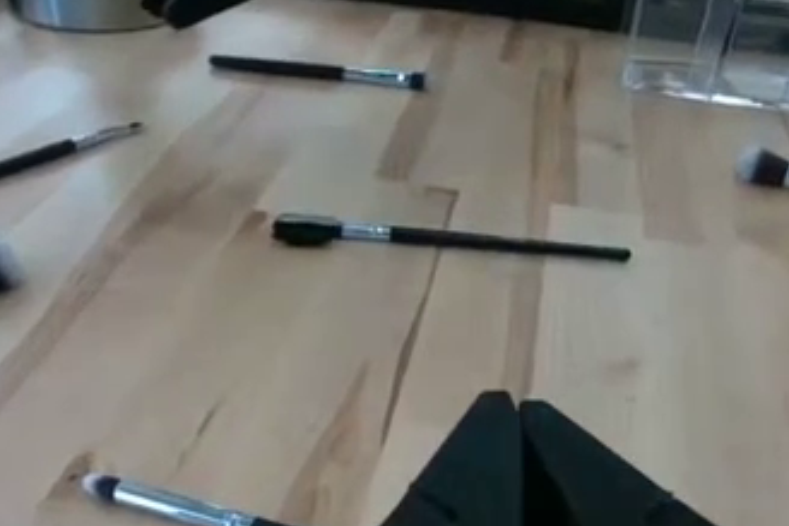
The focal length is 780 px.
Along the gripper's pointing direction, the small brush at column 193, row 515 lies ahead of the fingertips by 3 inches.
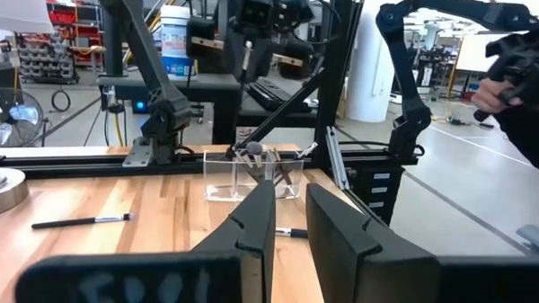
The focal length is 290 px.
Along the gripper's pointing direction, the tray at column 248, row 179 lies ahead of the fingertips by 15 inches.
